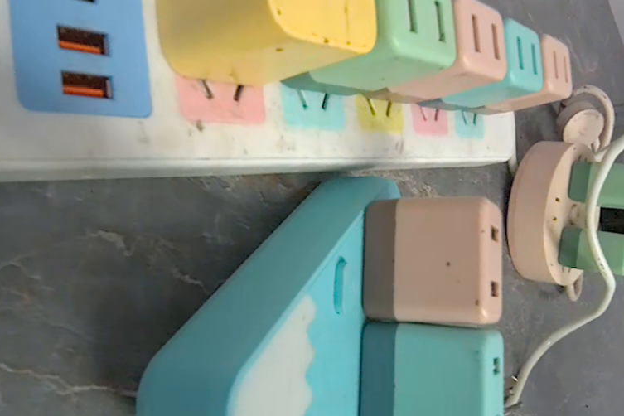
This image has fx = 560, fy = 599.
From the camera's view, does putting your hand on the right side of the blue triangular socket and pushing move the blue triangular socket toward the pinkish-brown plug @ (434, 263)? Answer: no
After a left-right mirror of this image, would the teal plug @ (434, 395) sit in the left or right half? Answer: left
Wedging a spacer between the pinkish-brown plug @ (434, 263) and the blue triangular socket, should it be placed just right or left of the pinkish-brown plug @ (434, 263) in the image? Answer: left
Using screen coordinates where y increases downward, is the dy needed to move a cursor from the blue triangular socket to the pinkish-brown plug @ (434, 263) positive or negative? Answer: negative
